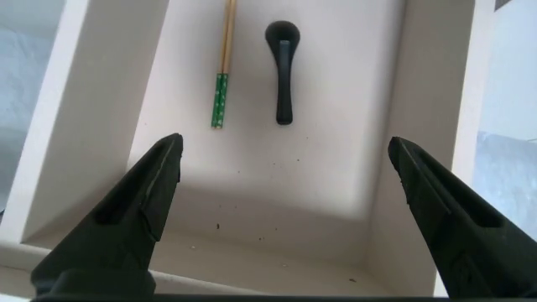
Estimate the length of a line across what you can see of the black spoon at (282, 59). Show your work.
True size ≈ 13.8 cm
Endpoints: (282, 21), (282, 124)
Size in the image = 124 − 21 = 103 px
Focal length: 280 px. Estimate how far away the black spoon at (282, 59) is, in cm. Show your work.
Depth = focal length × true size ÷ size in the image = 280 × 13.8 ÷ 103 = 37.5 cm
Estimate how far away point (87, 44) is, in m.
0.23
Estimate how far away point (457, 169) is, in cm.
22.8
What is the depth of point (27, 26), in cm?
63.1
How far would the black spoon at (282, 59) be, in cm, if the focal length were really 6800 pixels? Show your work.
Depth = focal length × true size ÷ size in the image = 6800 × 13.8 ÷ 103 = 911.1 cm
